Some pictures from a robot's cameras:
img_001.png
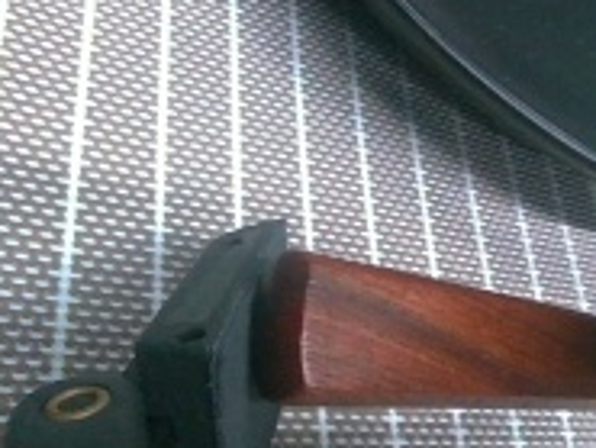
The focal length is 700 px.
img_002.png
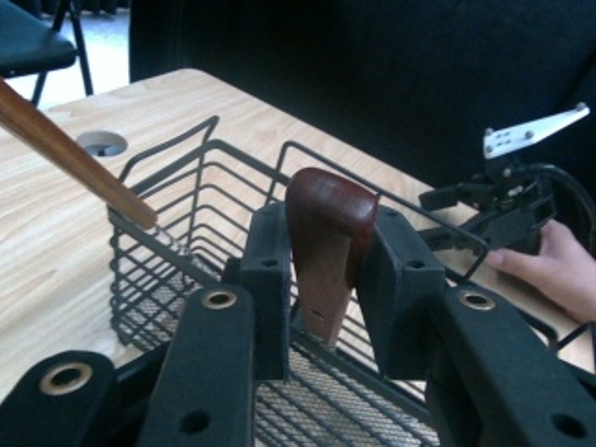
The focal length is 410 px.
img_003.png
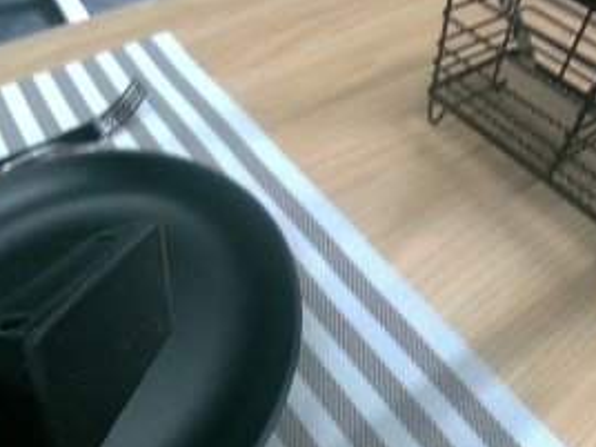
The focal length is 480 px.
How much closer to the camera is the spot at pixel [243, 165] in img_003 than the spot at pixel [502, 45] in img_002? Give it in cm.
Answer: 74.7 centimeters
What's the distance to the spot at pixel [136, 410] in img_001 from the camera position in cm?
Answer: about 6.5 centimeters
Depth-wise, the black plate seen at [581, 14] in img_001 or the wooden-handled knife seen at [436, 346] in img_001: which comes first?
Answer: the wooden-handled knife
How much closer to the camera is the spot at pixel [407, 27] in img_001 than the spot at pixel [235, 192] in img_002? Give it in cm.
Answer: 28.4 centimeters
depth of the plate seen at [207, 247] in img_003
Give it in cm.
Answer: about 25.3 centimeters
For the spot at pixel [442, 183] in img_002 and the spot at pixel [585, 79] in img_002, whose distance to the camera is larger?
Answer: the spot at pixel [442, 183] in img_002
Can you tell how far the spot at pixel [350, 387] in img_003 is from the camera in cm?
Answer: about 21.6 centimeters
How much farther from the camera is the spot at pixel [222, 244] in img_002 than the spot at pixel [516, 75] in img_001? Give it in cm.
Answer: 18.9 centimeters
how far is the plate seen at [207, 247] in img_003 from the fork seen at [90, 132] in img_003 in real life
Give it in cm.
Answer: about 13.9 centimeters
